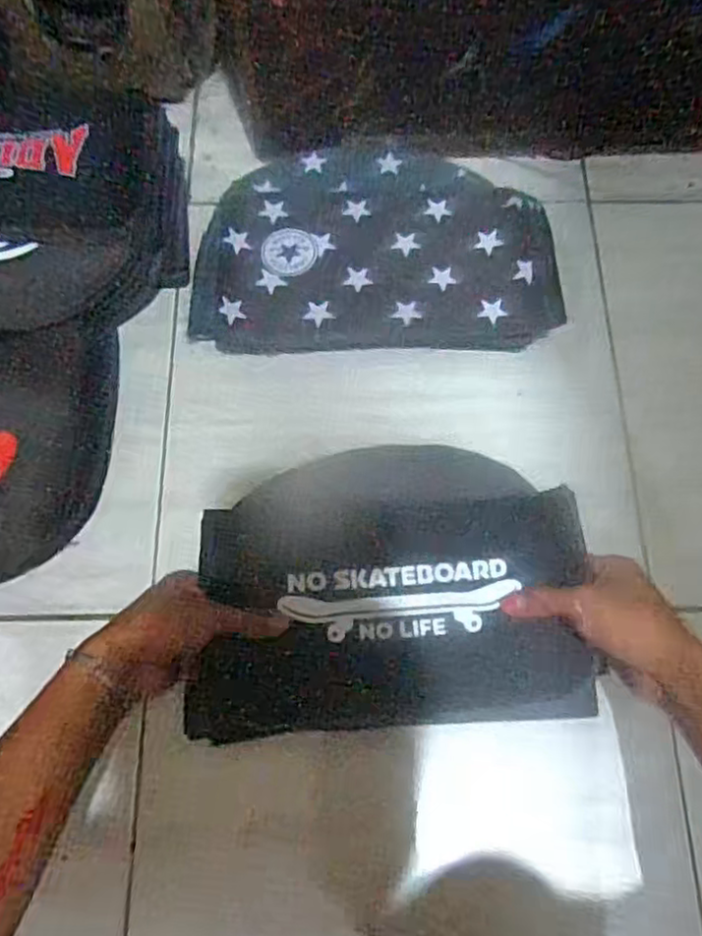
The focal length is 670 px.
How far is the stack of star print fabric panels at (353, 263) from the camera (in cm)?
61.5
